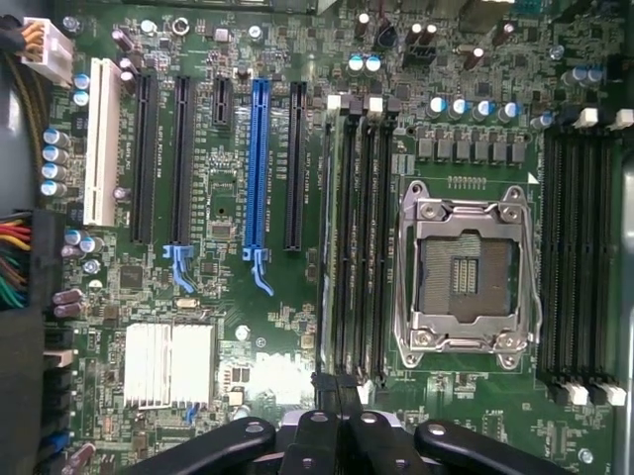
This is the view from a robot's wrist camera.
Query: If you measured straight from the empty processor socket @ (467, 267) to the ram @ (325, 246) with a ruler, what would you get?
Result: 8.0 centimetres
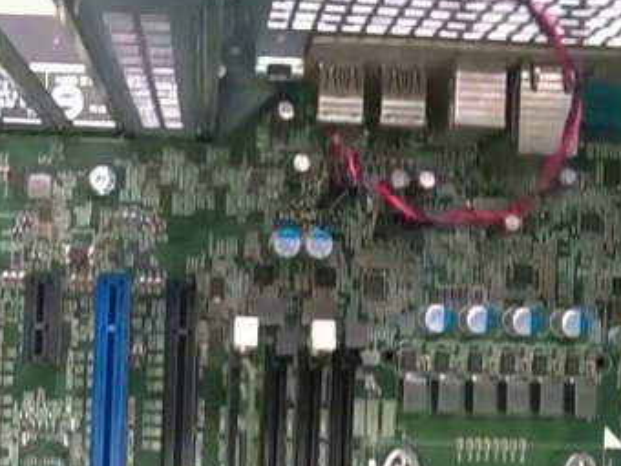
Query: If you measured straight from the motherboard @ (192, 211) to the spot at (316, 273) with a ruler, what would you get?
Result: 4.2 centimetres
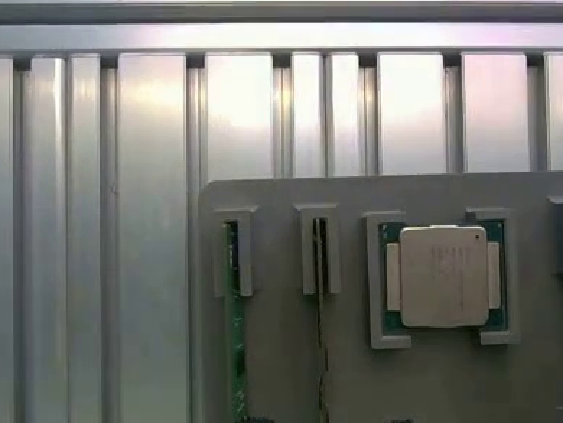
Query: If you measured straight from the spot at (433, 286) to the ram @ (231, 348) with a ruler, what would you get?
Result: 8.8 centimetres
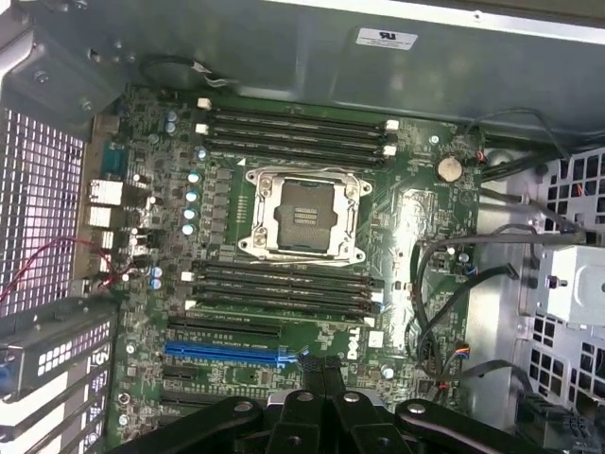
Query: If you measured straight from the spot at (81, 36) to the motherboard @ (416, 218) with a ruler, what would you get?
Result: 26.0 centimetres
